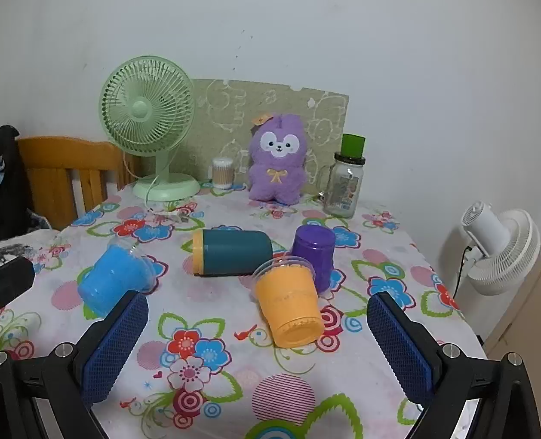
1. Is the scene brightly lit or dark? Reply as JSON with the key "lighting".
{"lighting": "bright"}
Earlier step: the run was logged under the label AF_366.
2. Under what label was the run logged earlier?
The run was logged under the label AF_366.
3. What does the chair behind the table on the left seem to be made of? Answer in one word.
Wood
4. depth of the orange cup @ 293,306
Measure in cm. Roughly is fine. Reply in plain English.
I'd say 24 cm.
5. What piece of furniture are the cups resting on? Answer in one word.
Table
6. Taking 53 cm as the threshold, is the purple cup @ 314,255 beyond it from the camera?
No
